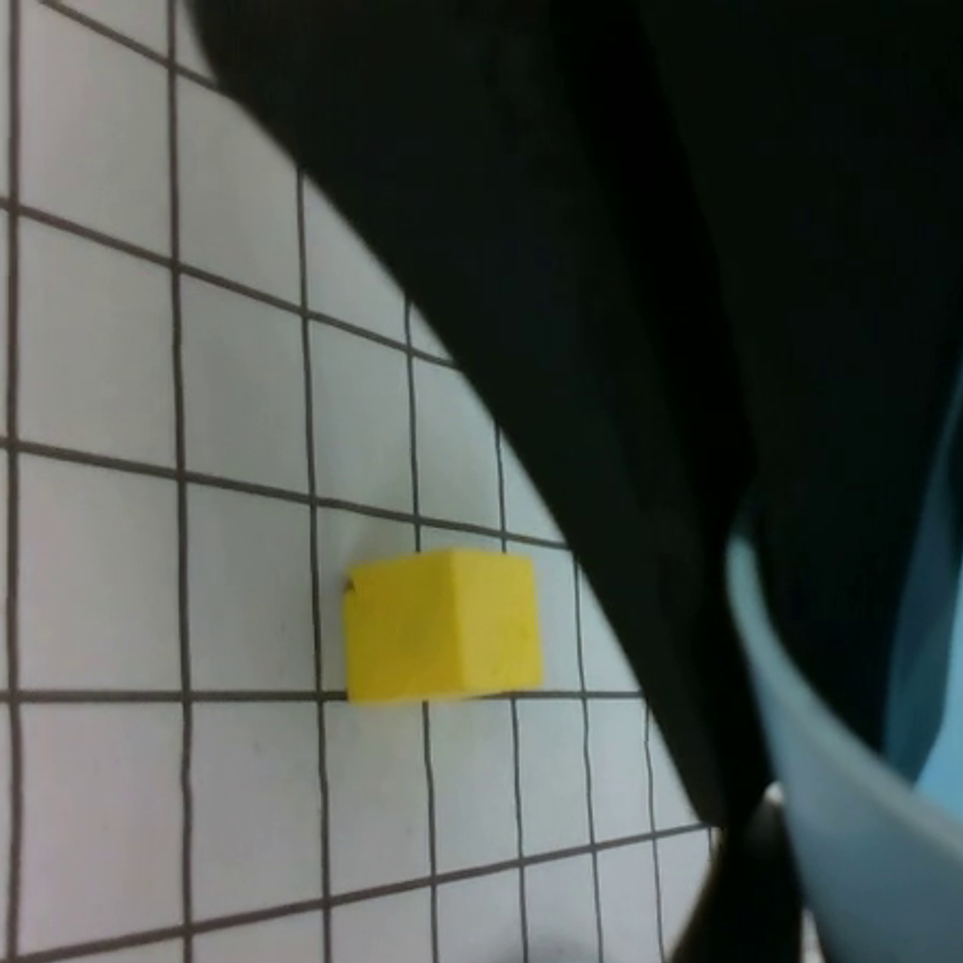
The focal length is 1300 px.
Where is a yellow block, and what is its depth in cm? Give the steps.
Location: (440, 623)
Endpoints: (435, 553), (446, 697)
Apparent size = sqrt((446 - 435)^2 + (697 - 553)^2) = 144 px
Actual size: about 3.3 cm
Distance from the camera = focal length * actual size / apparent size = 1300 * 3.3 / 144 = 29.8 cm
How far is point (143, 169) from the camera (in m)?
0.271
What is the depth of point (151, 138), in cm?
27.4
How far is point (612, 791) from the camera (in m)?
0.394
